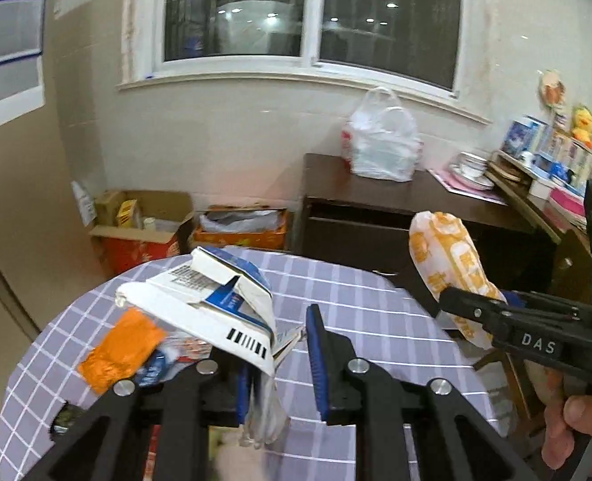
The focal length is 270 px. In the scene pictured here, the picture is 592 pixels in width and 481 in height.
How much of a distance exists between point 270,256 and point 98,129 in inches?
48.16

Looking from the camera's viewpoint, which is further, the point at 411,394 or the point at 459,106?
the point at 459,106

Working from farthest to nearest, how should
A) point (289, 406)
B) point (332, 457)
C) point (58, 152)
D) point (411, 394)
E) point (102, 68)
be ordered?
point (102, 68)
point (58, 152)
point (289, 406)
point (332, 457)
point (411, 394)

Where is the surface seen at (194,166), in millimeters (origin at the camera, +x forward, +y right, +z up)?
(1112, -443, 328)

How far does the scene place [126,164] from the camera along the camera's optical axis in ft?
3.613

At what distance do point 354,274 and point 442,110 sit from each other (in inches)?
37.32

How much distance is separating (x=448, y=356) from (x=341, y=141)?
3.020 ft

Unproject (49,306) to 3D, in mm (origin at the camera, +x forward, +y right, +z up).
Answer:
(643, -855, -228)

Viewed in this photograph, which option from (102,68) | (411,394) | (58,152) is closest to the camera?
(411,394)

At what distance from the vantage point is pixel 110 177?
1.141 m

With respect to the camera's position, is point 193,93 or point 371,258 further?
point 193,93

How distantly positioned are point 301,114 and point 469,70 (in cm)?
79.3

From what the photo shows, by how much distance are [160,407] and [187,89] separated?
1142mm

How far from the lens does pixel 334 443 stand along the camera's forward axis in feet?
0.632

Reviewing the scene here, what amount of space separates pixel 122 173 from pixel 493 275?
70.61 inches

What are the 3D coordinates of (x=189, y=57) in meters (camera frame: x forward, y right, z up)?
(0.955, -0.459, 0.821)

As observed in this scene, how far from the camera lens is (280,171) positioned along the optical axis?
1.112 meters

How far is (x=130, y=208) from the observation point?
1.070 metres

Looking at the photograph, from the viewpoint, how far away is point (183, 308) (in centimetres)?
7.6

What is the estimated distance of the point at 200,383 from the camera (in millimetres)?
68

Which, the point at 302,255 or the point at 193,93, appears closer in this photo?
the point at 302,255

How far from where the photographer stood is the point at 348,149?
91.7cm

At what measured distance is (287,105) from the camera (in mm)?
955
